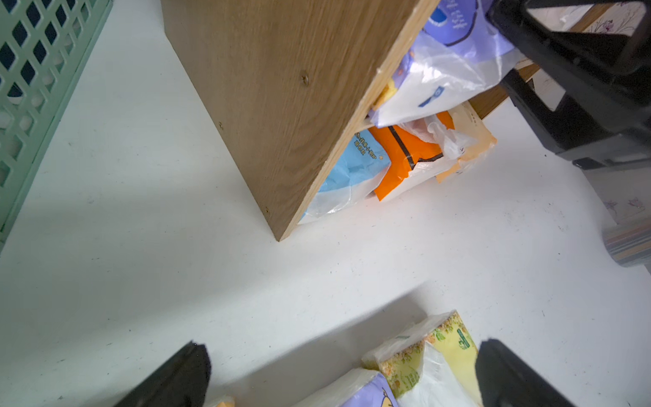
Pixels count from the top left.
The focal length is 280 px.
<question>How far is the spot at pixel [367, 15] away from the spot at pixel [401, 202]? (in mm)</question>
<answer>273 millimeters</answer>
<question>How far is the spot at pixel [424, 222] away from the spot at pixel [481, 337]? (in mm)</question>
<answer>136 millimeters</answer>
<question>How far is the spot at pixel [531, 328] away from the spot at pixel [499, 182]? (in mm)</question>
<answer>200 millimeters</answer>
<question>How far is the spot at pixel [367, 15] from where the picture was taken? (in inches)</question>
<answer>4 inches</answer>
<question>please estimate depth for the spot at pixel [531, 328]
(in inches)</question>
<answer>14 inches</answer>
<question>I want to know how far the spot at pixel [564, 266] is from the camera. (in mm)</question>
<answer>408 millimeters</answer>
